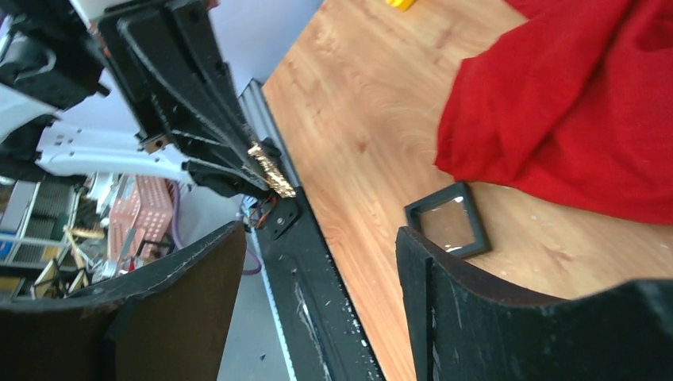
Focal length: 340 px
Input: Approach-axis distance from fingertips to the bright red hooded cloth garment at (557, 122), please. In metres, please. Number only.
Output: 0.142
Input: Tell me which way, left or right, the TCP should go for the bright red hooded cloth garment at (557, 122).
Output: right
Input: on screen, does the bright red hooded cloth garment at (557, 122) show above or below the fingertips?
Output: above
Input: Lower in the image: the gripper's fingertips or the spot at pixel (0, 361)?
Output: the spot at pixel (0, 361)
